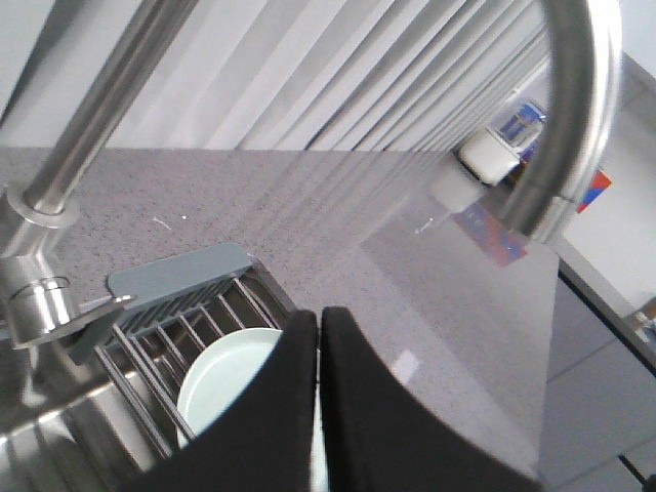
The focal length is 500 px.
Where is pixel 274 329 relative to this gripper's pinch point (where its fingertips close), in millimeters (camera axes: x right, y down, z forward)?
(-45, 87, 443)

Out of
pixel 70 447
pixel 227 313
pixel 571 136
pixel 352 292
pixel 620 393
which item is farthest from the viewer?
pixel 620 393

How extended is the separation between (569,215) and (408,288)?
67.7 centimetres

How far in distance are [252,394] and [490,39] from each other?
121.1cm

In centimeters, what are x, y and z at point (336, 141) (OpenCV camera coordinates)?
(4.6, -17.1, 103.8)

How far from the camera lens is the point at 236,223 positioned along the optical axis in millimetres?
631

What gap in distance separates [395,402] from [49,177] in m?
0.292

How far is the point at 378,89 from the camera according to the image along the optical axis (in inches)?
37.05

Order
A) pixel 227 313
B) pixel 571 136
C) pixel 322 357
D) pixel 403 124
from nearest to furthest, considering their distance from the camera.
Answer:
pixel 322 357 < pixel 571 136 < pixel 227 313 < pixel 403 124

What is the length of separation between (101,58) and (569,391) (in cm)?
203.0

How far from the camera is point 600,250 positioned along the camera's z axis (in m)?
2.341

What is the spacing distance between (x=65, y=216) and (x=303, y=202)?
0.506m

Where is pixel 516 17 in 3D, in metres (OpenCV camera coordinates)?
(0.452, -0.465, 1.140)

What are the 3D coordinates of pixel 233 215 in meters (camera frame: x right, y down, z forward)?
(-0.103, -0.012, 0.641)

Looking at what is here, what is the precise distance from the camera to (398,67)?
910mm

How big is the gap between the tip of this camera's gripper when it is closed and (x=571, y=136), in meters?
0.114

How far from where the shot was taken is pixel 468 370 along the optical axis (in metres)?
0.776

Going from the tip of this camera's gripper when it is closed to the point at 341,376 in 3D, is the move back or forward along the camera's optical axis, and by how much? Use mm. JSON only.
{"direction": "back", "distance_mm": 34}

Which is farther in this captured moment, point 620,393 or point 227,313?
point 620,393

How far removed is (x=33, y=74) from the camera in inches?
17.25

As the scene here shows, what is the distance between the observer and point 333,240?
78.8cm

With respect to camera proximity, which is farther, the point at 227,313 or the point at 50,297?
the point at 227,313

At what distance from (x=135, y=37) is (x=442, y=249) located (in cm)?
91.6

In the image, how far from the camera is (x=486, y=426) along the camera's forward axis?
695 millimetres

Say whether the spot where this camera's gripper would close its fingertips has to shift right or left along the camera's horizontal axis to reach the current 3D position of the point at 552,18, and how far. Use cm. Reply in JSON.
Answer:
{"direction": "right", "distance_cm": 7.3}

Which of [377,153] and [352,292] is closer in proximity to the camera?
[352,292]

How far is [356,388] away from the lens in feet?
0.268
